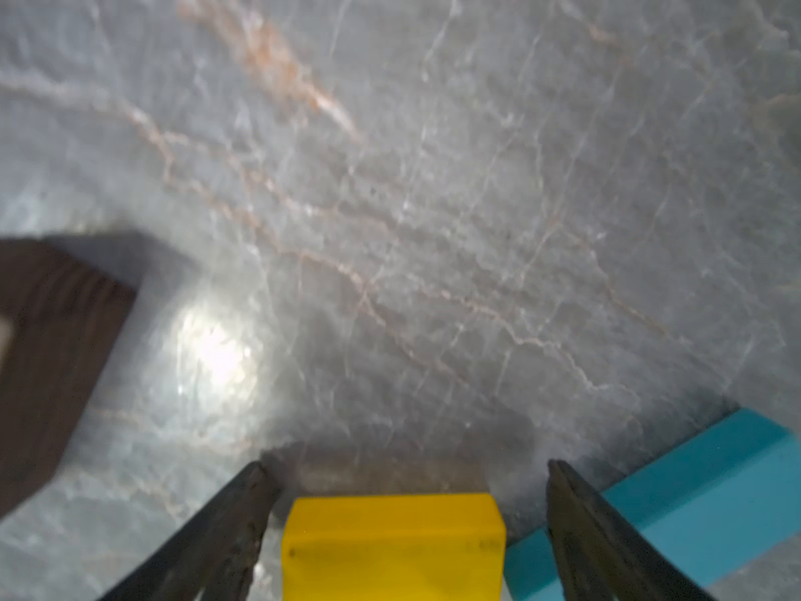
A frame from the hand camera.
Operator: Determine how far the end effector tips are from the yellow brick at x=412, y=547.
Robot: 1.3 centimeters
